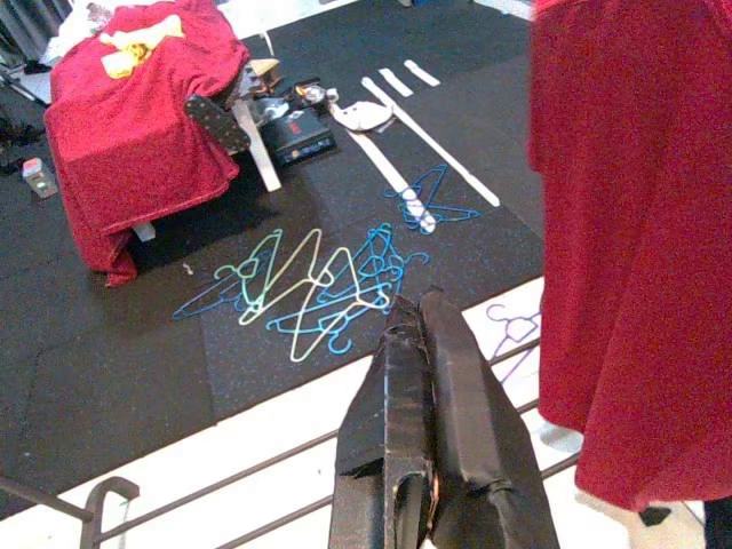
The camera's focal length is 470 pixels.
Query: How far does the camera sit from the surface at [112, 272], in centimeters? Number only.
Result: 136.4
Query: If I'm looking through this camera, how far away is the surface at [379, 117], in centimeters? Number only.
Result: 174.1
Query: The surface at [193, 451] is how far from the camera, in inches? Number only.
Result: 38.5
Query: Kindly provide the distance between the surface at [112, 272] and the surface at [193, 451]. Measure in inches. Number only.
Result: 25.9
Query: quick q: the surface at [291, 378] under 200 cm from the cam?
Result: yes
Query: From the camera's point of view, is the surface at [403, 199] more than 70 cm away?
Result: yes
